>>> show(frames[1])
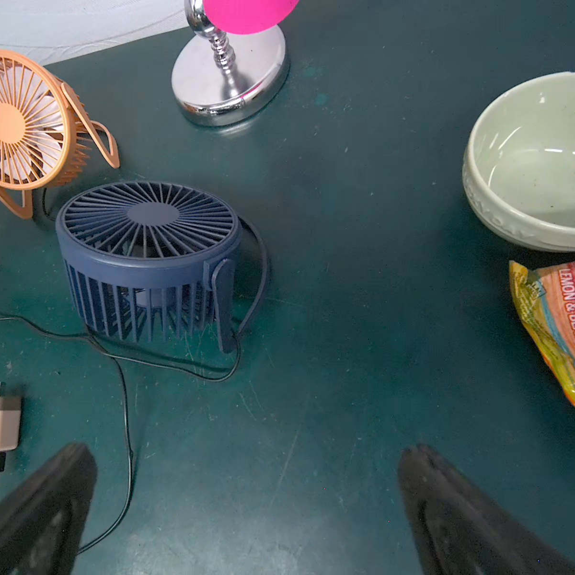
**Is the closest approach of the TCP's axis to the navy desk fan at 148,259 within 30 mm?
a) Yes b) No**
b

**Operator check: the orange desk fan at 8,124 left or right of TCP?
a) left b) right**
a

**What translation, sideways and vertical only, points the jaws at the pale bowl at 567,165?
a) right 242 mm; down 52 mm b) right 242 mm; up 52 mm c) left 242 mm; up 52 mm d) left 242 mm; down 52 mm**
b

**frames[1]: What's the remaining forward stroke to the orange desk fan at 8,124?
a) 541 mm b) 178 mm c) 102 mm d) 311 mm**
d

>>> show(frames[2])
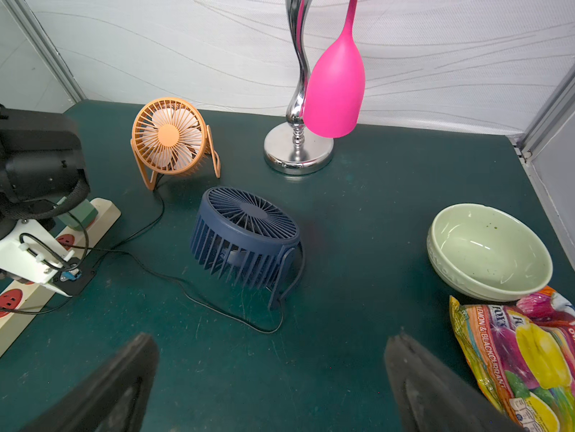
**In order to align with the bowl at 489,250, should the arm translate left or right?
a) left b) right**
b

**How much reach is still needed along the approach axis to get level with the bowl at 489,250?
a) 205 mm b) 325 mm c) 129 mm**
a

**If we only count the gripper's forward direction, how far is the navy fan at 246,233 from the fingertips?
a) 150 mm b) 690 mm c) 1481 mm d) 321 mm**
a

